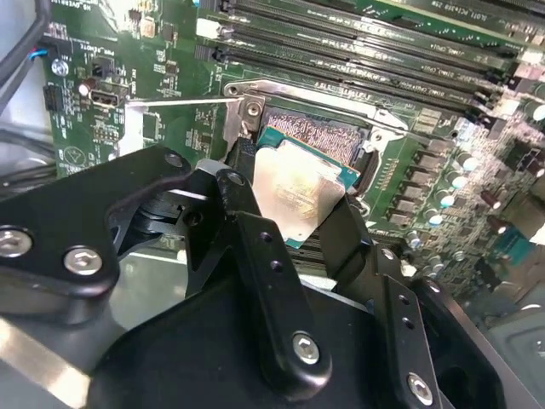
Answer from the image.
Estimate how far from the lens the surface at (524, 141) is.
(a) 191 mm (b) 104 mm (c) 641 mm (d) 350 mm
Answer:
a
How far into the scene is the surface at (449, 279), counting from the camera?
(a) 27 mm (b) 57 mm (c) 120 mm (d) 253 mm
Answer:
d
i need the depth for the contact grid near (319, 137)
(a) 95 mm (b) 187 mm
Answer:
b
